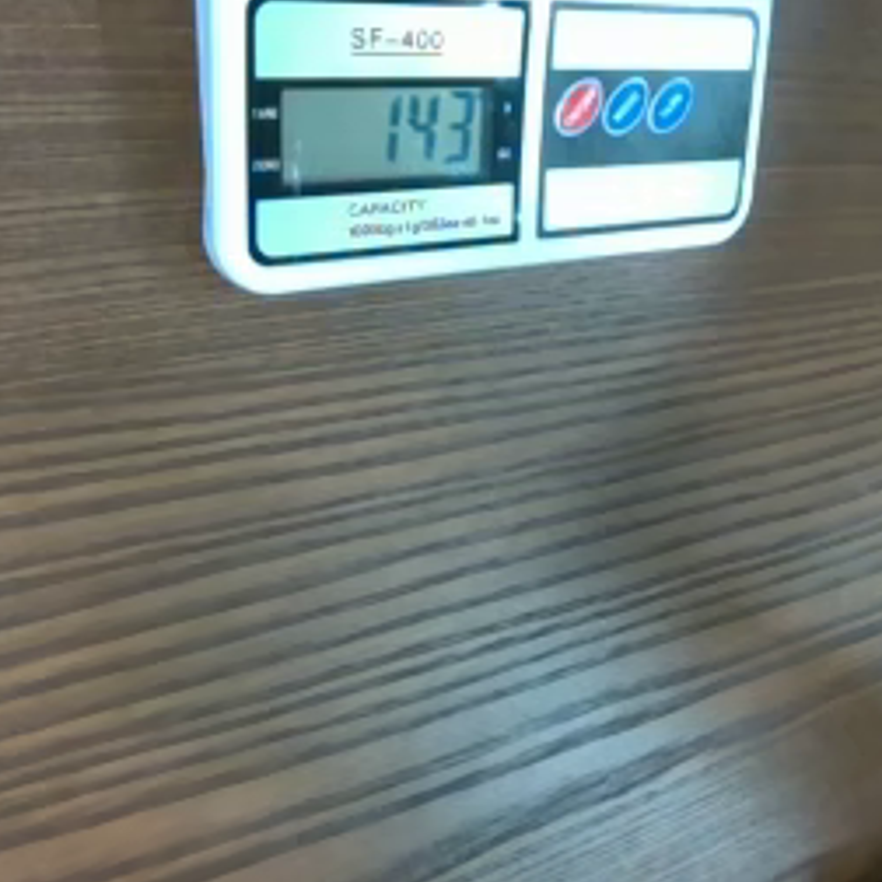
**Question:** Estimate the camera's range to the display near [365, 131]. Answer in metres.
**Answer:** 0.241

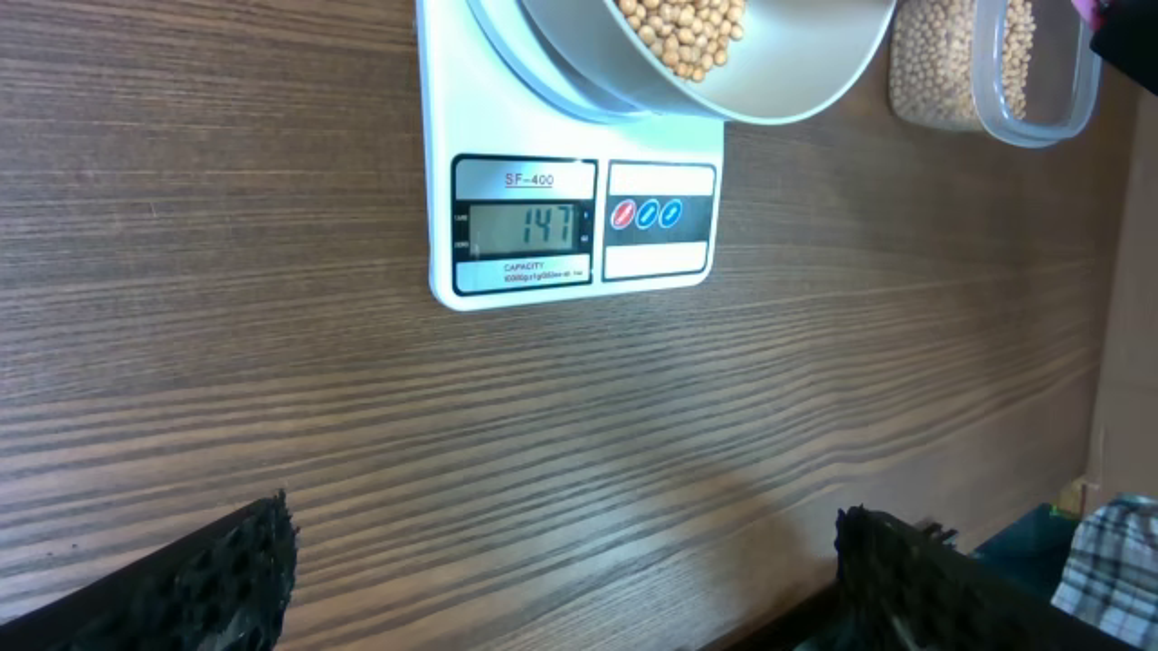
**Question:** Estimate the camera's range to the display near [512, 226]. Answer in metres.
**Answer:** 0.241

